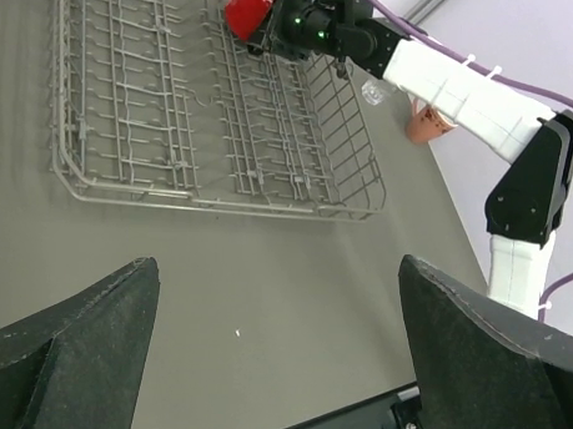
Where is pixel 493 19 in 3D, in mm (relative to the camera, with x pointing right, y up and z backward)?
(411, 388, -963)

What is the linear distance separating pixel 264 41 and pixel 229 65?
97 mm

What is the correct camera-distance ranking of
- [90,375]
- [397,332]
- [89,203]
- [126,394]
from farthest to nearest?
[397,332], [89,203], [126,394], [90,375]

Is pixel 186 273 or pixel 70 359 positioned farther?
pixel 186 273

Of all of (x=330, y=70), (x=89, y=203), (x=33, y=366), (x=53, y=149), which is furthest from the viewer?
(x=330, y=70)

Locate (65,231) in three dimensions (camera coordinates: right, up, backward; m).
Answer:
(-0.240, -0.018, -0.521)

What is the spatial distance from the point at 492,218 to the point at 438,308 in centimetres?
45.9

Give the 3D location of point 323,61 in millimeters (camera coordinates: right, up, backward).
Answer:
(71, 293, -929)

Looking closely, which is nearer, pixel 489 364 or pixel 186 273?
pixel 489 364

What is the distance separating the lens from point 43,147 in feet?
1.78

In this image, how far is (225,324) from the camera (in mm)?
586

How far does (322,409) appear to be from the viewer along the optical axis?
0.61 metres

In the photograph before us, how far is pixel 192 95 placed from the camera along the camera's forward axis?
2.301ft

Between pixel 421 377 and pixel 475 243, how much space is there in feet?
2.96

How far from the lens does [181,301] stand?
0.57 m

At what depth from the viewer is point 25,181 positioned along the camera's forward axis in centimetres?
51.7

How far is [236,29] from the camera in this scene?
0.76 metres

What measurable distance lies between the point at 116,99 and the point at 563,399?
2.083ft

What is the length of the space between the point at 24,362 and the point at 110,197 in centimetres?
52.1

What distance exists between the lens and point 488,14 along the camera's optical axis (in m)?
0.97

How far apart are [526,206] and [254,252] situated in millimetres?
330

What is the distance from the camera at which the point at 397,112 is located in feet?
3.29

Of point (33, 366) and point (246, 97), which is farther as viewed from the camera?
point (246, 97)
